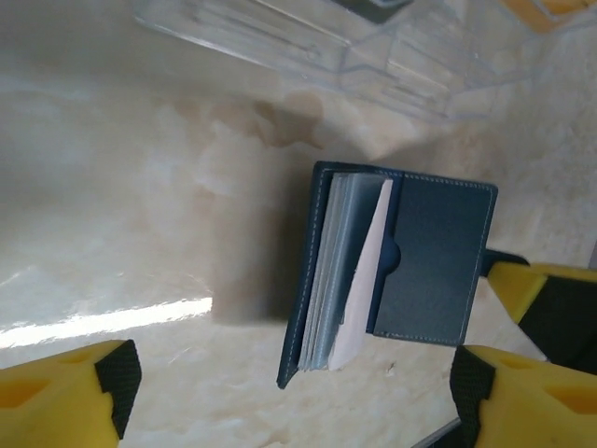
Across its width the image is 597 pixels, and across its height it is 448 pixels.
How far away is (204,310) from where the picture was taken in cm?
17.5

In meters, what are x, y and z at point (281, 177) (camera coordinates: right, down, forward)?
(-0.005, -0.024, 0.182)

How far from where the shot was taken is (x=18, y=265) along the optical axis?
0.412ft

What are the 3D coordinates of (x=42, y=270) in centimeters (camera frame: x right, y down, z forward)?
(-9.0, 1.5, 13.0)

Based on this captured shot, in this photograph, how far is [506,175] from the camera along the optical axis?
0.322 m

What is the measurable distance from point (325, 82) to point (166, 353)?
150mm

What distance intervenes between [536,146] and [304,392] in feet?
1.010

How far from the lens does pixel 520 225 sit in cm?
36.7

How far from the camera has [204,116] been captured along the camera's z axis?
151 millimetres

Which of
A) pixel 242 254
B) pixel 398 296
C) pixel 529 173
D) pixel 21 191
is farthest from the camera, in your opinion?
pixel 529 173

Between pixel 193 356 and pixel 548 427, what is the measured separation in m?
0.151

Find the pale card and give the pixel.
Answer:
[364,281]

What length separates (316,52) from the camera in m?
0.174

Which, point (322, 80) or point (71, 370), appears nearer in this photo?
point (71, 370)

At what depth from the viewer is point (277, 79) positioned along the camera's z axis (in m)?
0.166

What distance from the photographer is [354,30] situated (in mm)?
184

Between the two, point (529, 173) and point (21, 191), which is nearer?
point (21, 191)

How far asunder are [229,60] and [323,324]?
0.392 feet
